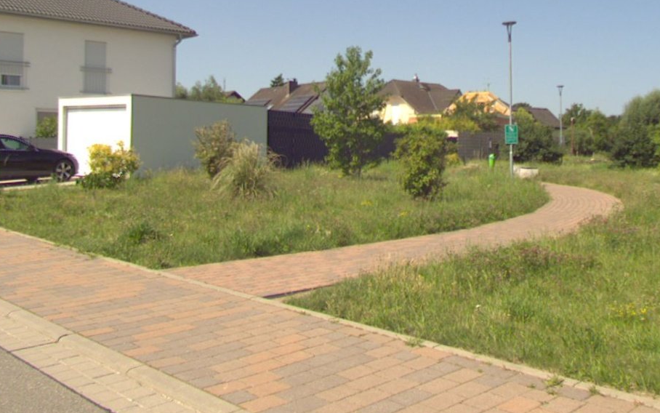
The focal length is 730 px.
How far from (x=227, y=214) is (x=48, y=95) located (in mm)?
17653

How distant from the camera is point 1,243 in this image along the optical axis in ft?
32.1

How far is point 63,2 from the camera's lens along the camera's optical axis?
93.0 ft

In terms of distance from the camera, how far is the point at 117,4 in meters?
30.8

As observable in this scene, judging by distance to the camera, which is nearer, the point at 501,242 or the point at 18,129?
the point at 501,242

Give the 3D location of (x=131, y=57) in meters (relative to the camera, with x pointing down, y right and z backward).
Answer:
(-5.85, -8.07, -28.90)

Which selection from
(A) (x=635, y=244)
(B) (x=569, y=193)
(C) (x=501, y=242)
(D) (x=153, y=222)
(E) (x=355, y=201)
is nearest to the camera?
(A) (x=635, y=244)

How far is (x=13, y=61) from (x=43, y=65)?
108 cm

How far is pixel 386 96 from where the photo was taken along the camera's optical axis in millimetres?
23893

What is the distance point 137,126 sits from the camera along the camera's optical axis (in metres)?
21.9

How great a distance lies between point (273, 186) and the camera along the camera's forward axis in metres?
15.6

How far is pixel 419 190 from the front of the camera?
53.2 ft

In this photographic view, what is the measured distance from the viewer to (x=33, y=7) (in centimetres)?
2645

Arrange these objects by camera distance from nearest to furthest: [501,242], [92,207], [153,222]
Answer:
1. [501,242]
2. [153,222]
3. [92,207]

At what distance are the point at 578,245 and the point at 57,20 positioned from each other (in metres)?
23.1

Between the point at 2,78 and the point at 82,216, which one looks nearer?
the point at 82,216

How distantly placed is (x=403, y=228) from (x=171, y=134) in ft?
46.2

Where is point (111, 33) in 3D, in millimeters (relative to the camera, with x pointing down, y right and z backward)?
(-6665, -8719, -28311)

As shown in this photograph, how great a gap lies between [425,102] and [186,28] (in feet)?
144

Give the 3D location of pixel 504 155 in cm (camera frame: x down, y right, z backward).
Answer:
(-336, 1179, -4923)

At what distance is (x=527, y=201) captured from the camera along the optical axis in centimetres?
1536

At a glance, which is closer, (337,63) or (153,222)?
(153,222)

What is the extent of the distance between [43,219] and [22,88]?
16836 mm
